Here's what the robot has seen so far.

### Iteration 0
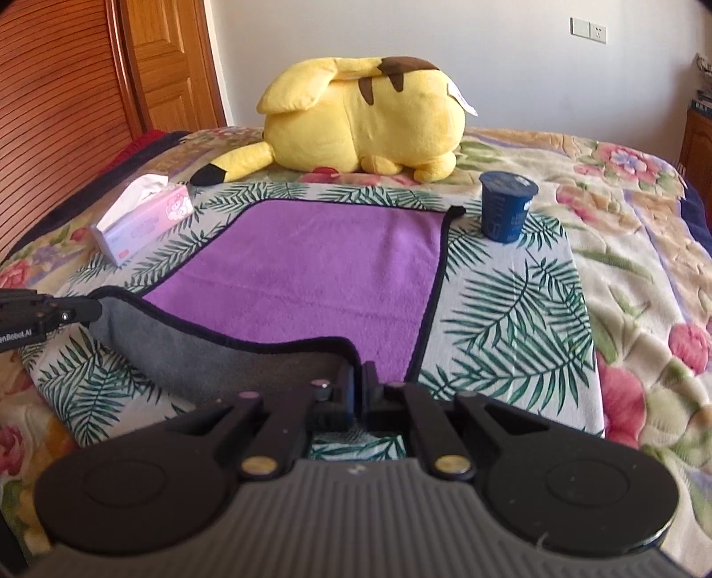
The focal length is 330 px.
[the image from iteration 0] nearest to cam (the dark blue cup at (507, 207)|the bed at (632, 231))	dark blue cup

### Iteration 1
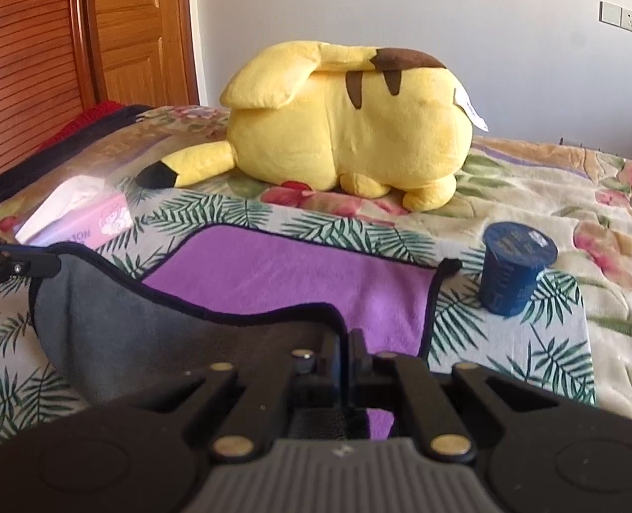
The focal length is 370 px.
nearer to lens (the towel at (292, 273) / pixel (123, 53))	towel at (292, 273)
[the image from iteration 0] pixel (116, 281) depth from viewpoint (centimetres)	34.8
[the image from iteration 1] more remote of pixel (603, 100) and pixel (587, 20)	pixel (603, 100)
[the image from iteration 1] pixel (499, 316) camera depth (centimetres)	29.8
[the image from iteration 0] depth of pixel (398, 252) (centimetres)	33.2
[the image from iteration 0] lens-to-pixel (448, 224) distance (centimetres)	36.8
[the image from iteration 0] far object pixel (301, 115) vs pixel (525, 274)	pixel (301, 115)
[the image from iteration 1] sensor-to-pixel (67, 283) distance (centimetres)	22.4
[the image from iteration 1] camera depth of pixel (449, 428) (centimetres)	5.9
